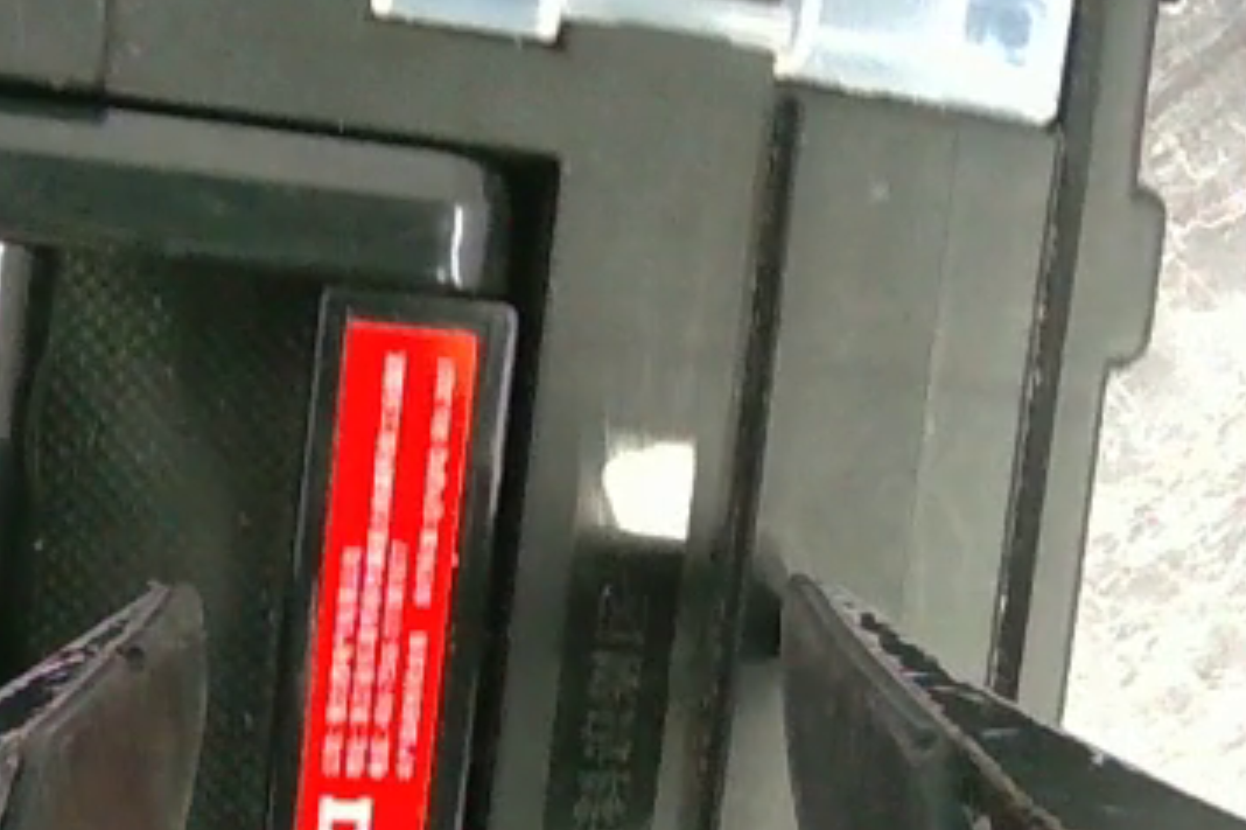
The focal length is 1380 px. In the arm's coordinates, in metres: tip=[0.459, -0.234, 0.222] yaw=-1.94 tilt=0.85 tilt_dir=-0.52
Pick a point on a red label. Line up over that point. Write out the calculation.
Red label: at (404, 372)
Where the gripper would land: (488, 626)
Error right in the picture ~ -0.010 m
Error up in the picture ~ 0.027 m
Picture right, in the arm's axes = (cos(yaw), sin(yaw)) = (cos(-1.94), sin(-1.94)) = (-0.361, -0.933)
Picture up, in the arm's axes = (-sin(yaw), cos(yaw)) = (0.933, -0.361)
Move = error right * picture right + error up * picture up = -0.010 * (-0.361, -0.933) + 0.027 * (0.933, -0.361) = (0.029, 0.000) m
New position = tip + move = (0.459, -0.234) + (0.029, 0.000) = (0.488, -0.234) m
Length of the move = sqrt(0.029**2 + 0.000**2) = 0.029 m
Lined up to begin with (within 0.02 m)? 0.029 >= 0.02, so no
